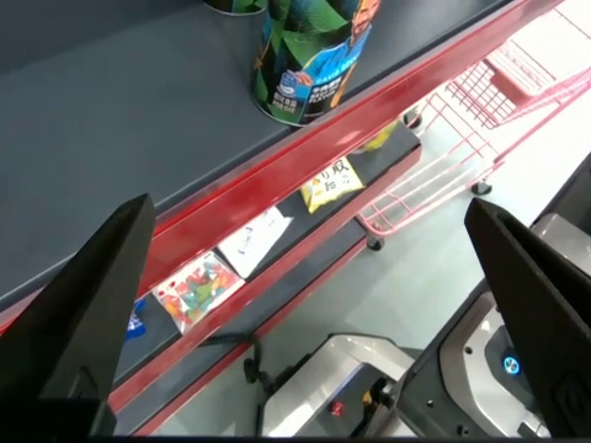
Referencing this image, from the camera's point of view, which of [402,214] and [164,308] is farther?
[402,214]

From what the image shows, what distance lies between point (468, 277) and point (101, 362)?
1.577 meters

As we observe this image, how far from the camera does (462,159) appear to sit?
67.40 inches

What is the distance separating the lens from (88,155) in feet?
0.798

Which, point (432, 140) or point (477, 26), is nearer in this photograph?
point (477, 26)

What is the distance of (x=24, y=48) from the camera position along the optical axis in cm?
27.0

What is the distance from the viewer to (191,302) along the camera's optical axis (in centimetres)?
60.7

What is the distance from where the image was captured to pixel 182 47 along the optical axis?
0.301 m

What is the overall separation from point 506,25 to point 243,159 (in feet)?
1.194

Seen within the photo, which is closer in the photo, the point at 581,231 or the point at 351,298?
the point at 581,231

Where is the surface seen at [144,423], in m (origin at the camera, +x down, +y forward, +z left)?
(0.455, 0.881, 0.340)

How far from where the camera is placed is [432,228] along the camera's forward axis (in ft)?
5.032

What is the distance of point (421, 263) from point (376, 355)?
1.783 ft

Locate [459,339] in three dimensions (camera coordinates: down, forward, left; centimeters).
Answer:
(11.2, 38.5, -15.5)

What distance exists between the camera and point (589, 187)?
51.0cm

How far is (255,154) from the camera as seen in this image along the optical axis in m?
0.272

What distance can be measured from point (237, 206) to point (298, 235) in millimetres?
456
